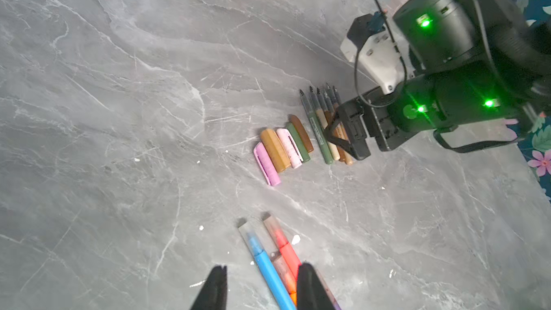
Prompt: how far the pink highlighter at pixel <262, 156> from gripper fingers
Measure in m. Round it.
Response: 0.27

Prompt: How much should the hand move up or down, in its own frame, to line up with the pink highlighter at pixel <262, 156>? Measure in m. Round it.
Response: 0.11 down

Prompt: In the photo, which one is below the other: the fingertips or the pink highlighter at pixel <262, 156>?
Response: the fingertips

